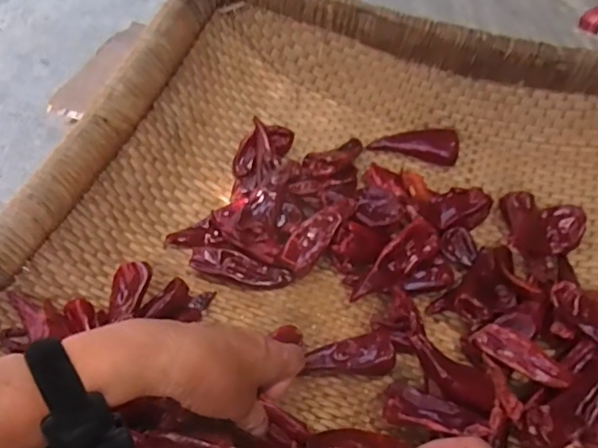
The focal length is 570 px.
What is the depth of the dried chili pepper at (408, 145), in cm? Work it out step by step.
Opposite edges: (365, 147), (459, 147)
Real span ≈ 10.0 cm
Span in the image = 459 - 365 = 94 px
Depth = focal length × real span / span in the image = 570 × 10.0 / 94 = 60.6 cm
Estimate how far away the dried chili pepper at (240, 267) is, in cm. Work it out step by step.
Opposite edges: (191, 254), (292, 280)
Real span ≈ 9.7 cm
Span in the image = √((292 - 191)² + (280 - 254)²) = 104 px
Depth = focal length × real span / span in the image = 570 × 9.7 / 104 = 53.2 cm
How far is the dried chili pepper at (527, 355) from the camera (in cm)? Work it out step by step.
Opposite edges: (477, 330), (570, 382)
Real span ≈ 8.6 cm
Span in the image = √((570 - 477)² + (382 - 330)²) = 107 px
Depth = focal length × real span / span in the image = 570 × 8.6 / 107 = 45.8 cm
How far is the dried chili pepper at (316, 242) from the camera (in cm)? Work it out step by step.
Opposite edges: (348, 200), (291, 272)
Real span ≈ 8.6 cm
Span in the image = √((348 - 291)² + (272 - 200)²) = 92 px
Depth = focal length × real span / span in the image = 570 × 8.6 / 92 = 53.3 cm
